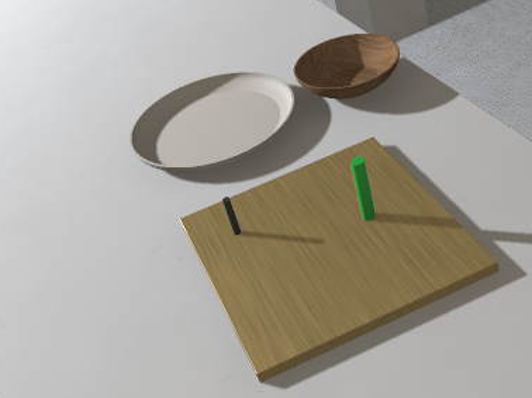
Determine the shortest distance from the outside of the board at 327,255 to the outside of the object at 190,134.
Approx. 1.7 inches.
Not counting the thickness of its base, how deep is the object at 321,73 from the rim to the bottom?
Approx. 0.9 inches.
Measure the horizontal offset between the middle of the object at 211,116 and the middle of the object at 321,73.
Approx. 5.3 inches.
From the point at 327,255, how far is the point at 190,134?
Approx. 9.5 inches.
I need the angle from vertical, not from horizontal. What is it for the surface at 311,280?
Approx. 90°.
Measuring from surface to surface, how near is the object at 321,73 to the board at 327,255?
Approx. 2.3 inches.
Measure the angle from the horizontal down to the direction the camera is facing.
Approx. 36°.
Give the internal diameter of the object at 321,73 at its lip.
Approx. 3.8 inches.
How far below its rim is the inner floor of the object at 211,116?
Approx. 0.5 inches.
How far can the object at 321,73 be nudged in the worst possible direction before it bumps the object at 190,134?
Approx. 0.4 inches.
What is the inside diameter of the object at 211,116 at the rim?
Approx. 6.0 inches.
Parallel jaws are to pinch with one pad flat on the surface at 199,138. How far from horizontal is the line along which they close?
Approx. 90°.
